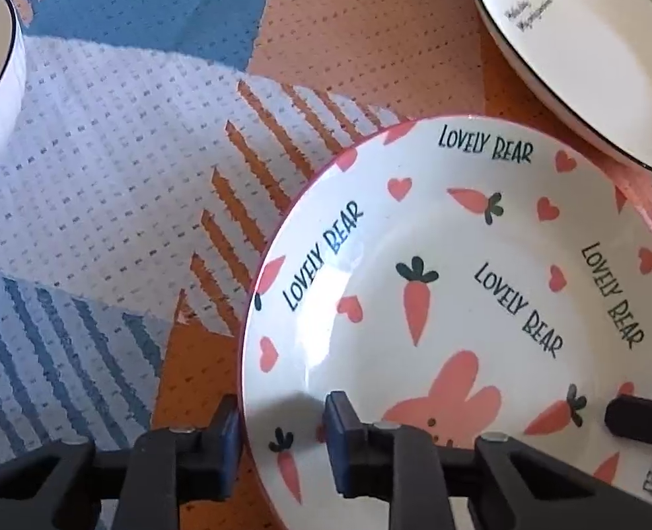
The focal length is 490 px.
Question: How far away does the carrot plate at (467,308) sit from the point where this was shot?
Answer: 0.198 metres

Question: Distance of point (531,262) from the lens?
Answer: 0.210 metres

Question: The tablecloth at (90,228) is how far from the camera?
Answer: 0.187 metres

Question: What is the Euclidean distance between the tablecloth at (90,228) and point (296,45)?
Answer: 0.134 metres

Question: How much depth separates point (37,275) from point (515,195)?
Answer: 0.034 metres

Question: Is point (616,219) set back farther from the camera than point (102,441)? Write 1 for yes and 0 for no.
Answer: 1

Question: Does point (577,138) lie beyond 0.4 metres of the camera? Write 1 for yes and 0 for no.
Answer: 0

